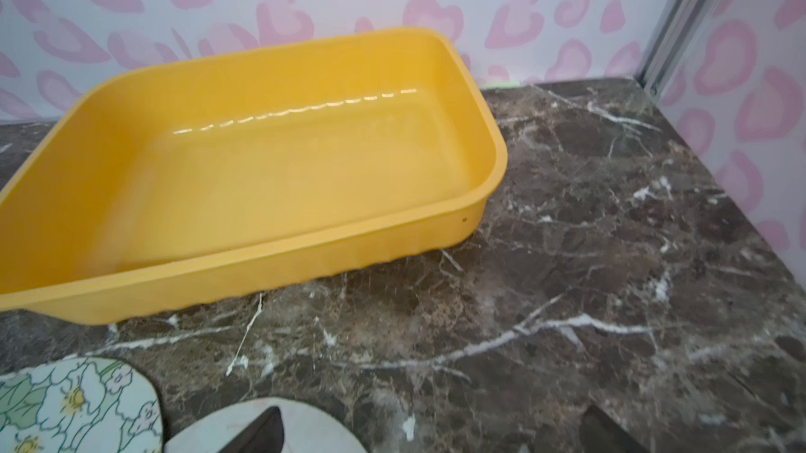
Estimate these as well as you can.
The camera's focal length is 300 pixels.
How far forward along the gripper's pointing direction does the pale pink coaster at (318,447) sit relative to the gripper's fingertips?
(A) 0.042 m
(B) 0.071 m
A

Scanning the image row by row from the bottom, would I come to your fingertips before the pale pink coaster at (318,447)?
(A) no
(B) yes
A

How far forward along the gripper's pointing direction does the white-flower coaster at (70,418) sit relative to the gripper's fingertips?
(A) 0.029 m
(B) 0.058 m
B

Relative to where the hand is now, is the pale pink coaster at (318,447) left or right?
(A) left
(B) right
A

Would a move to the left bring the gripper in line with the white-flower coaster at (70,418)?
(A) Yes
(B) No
A

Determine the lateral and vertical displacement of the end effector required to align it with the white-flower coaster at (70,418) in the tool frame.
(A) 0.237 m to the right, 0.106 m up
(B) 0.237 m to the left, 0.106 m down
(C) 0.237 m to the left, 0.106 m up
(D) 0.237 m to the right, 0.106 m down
B

